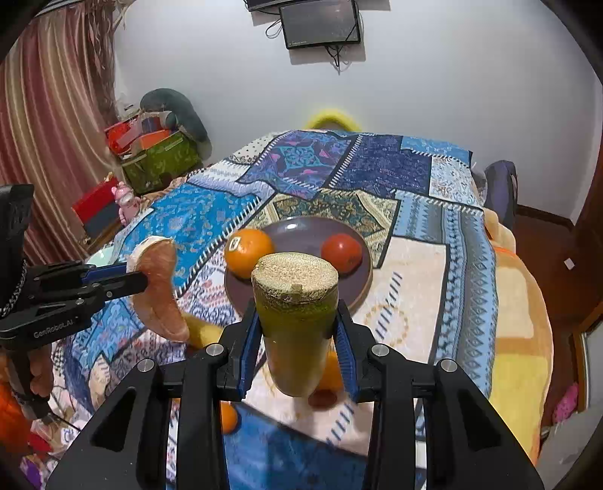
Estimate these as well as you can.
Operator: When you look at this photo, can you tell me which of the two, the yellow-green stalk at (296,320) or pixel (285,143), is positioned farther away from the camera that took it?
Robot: Pixel (285,143), I'd say.
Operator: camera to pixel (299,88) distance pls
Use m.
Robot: Estimated at 1.112 metres.
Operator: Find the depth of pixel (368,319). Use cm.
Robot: 24.8 centimetres.
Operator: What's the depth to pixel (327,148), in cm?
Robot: Estimated at 56.3 centimetres.
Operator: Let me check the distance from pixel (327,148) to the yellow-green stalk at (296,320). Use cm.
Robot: About 56.1 centimetres.
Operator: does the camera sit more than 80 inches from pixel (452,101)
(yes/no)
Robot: No
